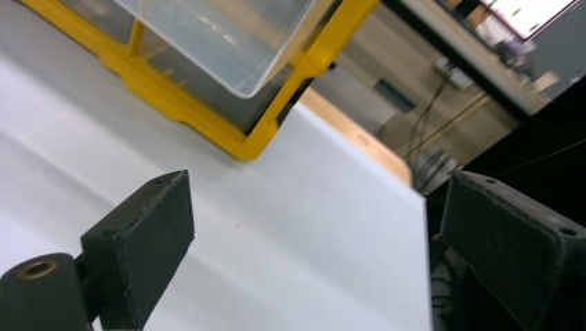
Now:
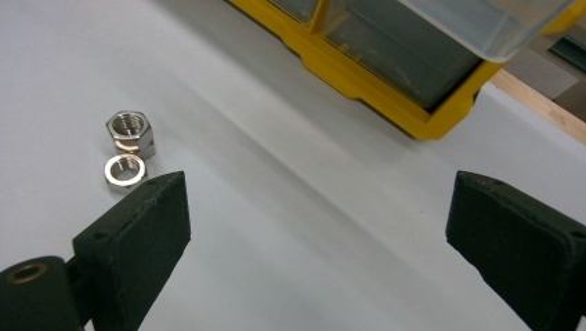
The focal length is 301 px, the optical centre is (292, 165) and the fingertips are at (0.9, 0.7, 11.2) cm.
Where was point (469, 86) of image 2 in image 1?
[269, 112]
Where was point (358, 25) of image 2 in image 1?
[180, 55]
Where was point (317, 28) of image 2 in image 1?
[136, 51]
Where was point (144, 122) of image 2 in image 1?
out of view
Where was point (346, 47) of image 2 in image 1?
[170, 72]
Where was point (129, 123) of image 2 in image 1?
out of view
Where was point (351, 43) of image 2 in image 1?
[177, 68]
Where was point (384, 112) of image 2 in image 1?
[208, 135]
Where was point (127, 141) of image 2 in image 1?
out of view
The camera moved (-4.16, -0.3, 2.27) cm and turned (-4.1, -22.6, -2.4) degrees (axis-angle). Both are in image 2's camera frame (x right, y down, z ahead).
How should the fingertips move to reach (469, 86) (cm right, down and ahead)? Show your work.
Same point in image 1: (269, 112)
Lens distortion: small
Without the rotation = (269, 112) rotated by (4.1, 22.6, 2.4) degrees = (395, 87)
Shift in x = 395 − 469 = -74 px
Pixels from centre = 395 − 292 = 103 px
Depth = (focal length × move right − pixels from centre × move ahead) / shift = (301 × (-4.16) − 103 × 2.27) / (-74) = (-1252.16 − 233.81) / (-74) = -1485.97 / (-74) = 20.1 cm
Right of the camera = (x − centre x) × depth / focal length = (469 − 292) × 20.1 / 301 = 11.8 cm
Down from the camera = (y − centre y) × depth / focal length = (86 − 165) × 20.1 / 301 = -5.3 cm
Offset = (right, down, depth) − fingertips = (11.8, -5.3, 20.1) − (0.9, 0.7, 11.2) = (10.9, -6.0, 8.9) cm
Between the fingers? no
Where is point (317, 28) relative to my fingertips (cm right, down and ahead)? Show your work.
Same point in image 1: (136, 51)
Lens distortion: small
Without the rotation = (136, 51) rotated by (4.1, 22.6, 2.4) degrees = (269, 36)
Shift in x = 269 − 317 = -48 px
Pixels from centre = 269 − 292 = -23 px
Depth = (focal length × move right − pixels from centre × move ahead) / shift = (301 × (-4.16) − (-23) × 2.27) / (-48) = (-1252.16 − (-52.21)) / (-48) = -1199.95 / (-48) = 25.0 cm
Right of the camera = (x − centre x) × depth / focal length = (317 − 292) × 25.0 / 301 = 2.1 cm
Down from the camera = (y − centre y) × depth / focal length = (28 − 165) × 25.0 / 301 = -11.4 cm
Offset = (right, down, depth) − fingertips = (2.1, -11.4, 25.0) − (0.9, 0.7, 11.2) = (1.2, -12.1, 13.8) cm
Between the fingers? no
